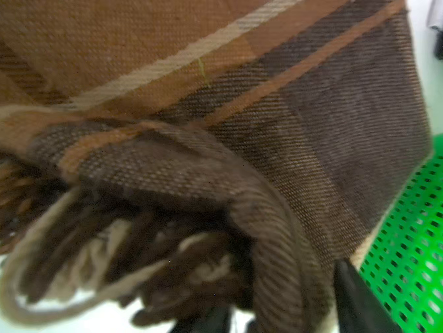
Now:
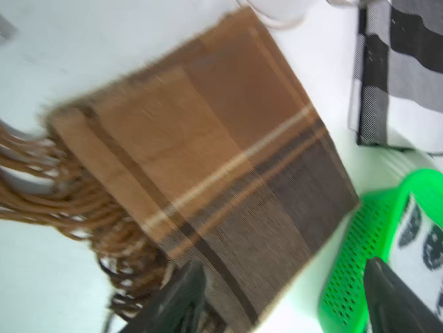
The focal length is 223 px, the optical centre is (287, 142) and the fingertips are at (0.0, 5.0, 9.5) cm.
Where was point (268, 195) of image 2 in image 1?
[281, 116]
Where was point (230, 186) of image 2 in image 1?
[207, 88]
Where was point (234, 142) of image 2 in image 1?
out of view
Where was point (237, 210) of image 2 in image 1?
[218, 135]
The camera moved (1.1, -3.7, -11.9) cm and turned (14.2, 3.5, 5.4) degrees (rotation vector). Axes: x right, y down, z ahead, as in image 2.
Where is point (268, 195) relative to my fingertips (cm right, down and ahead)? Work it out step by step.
Match in image 1: (281, 116)
Lens distortion: small, but non-square pixels can throw off triangulation
Depth ~ 24.8 cm
Right of the camera ~ -2.1 cm
Down from the camera ~ 5.5 cm
From the fingertips = (right, down, depth) - fingertips = (-2.1, 5.5, 24.8) - (0.0, 5.0, 9.5) = (-2.1, 0.5, 15.3) cm
Between the fingers? no
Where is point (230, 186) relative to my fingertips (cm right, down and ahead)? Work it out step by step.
Match in image 1: (207, 88)
Lens distortion: small
Corrected for the turn = (207, 88) rotated by (-14.2, -3.5, -5.4) degrees = (191, 152)
Parallax in x = 191 - 230 = -39 px
Pixels from centre = 191 - 287 = -96 px
Depth = (focal length * move right - pixels from centre * move ahead) / parallax = (223 * 1.1 - (-96) * (-11.9)) / (-39) = (245.3 - 1142.4) / (-39) = -897.1 / (-39) = 23.0 cm
Right of the camera ~ -5.8 cm
Down from the camera ~ 4.2 cm
From the fingertips = (right, down, depth) - fingertips = (-5.8, 4.2, 23.0) - (0.0, 5.0, 9.5) = (-5.8, -0.8, 13.5) cm
Between the fingers? no
